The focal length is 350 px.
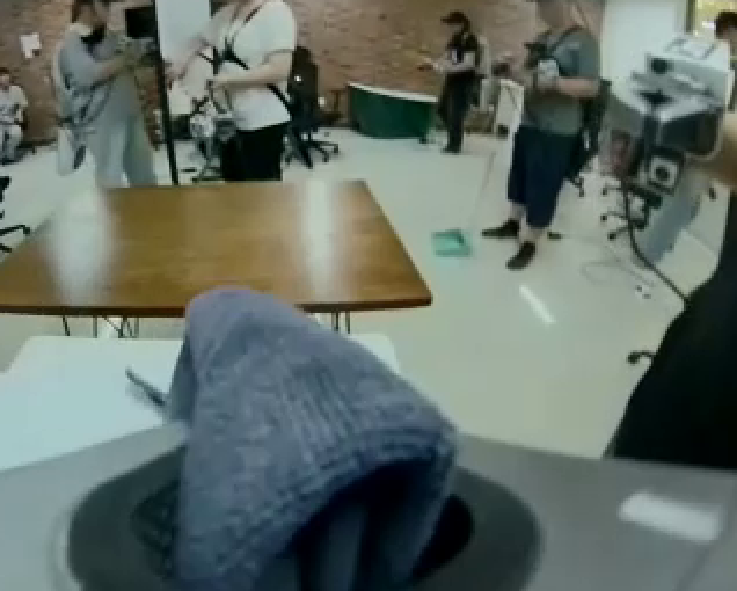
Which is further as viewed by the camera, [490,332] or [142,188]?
[490,332]

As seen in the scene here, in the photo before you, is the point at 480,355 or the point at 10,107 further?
the point at 10,107

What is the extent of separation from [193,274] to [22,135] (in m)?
4.788

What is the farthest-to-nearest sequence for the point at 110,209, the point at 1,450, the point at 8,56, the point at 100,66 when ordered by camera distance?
the point at 8,56, the point at 100,66, the point at 110,209, the point at 1,450

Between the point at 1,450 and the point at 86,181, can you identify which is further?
the point at 86,181

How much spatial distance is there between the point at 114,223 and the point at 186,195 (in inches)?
9.28

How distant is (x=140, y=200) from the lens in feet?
2.827

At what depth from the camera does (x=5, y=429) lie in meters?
0.307

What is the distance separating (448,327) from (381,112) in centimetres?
304.7

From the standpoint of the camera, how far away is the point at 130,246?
68.4 centimetres

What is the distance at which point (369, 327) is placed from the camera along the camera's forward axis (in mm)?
1635

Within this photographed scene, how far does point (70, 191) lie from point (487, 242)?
3369 mm

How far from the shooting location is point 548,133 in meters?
1.724

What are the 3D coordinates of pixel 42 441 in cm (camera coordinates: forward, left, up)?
(31.9, 39.8, -21.1)

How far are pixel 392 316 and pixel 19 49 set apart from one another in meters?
5.441

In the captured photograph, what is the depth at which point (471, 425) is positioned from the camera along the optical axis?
1323 millimetres

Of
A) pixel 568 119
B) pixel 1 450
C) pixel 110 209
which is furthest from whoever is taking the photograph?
pixel 568 119

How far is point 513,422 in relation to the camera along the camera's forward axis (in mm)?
1343

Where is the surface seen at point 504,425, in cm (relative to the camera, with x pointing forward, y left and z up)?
(133.5, -51.9, -49.2)

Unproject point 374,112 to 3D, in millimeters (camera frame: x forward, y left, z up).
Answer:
(3760, -138, 2101)

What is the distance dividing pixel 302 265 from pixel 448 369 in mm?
992

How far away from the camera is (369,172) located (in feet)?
10.021

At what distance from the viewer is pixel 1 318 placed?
1.157 meters
